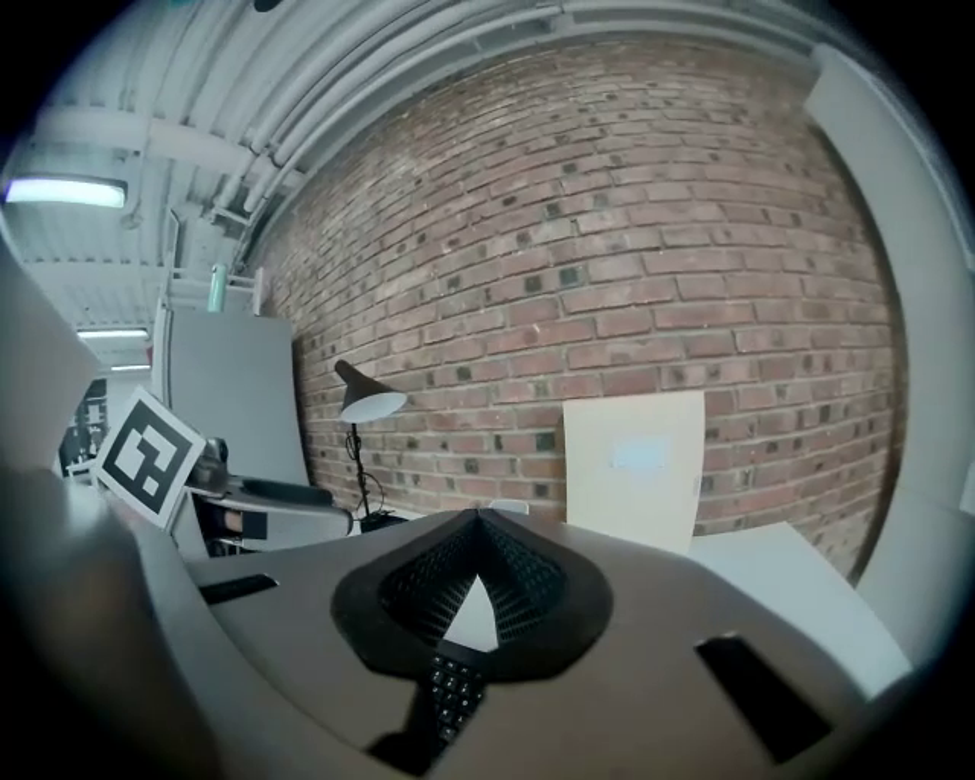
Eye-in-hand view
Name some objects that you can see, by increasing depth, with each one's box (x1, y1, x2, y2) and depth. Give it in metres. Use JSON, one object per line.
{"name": "beige cardboard sheet", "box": [564, 392, 705, 555], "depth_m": 0.339}
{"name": "black desk lamp", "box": [335, 360, 407, 521], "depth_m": 0.393}

